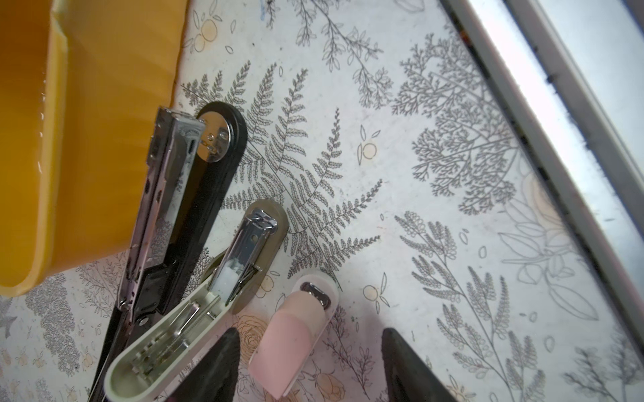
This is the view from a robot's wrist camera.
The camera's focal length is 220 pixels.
Q1. In normalised coordinates running from -1 at the left edge to +1 at the right edge, is the yellow tray seen at x=87, y=139's horizontal coordinate negative or positive?
A1. negative

Q2. If I pad the canvas so the long black stapler seen at x=209, y=194 ends up centred, which side needs the extra padding, left or right?
A2. left

Q3. For someone facing the camera, would it be right to tell them the small closed pink stapler seen at x=296, y=344 is on their right compared to the beige stapler seen at x=174, y=334?
A3. no

Q4. If the wrist rolled 180 degrees so the camera is upside down, would the small closed pink stapler seen at x=296, y=344 show up to the right or left of the beige stapler seen at x=174, y=334?
A4. left

Q5. After turning the picture upside down, would the small closed pink stapler seen at x=296, y=344 end up nearer the bottom edge than the long black stapler seen at x=209, y=194?
A5. no

